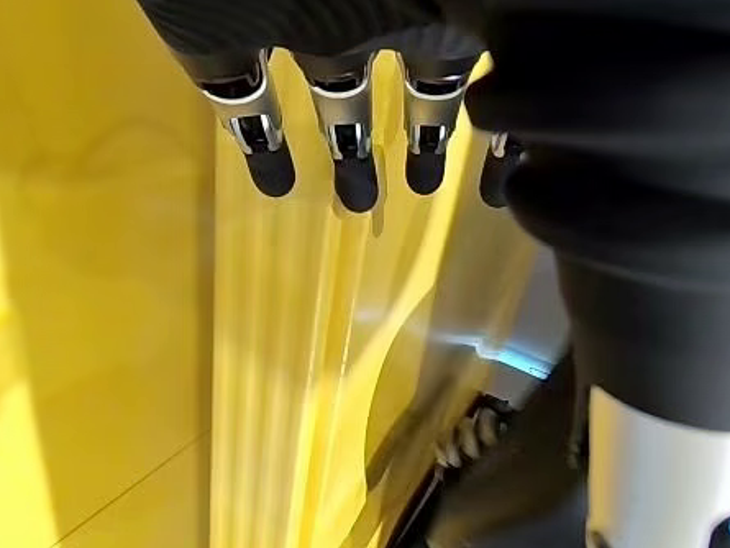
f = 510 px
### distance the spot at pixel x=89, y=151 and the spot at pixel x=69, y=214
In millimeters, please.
48

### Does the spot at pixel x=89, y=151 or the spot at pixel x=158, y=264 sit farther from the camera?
spot at pixel x=158, y=264

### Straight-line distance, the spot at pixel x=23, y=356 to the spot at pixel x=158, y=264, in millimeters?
126

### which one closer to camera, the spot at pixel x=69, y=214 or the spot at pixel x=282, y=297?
spot at pixel x=282, y=297

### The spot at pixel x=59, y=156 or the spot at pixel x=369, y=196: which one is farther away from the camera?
spot at pixel x=59, y=156

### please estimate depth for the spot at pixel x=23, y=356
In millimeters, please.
389

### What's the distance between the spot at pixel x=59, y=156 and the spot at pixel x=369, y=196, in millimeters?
296

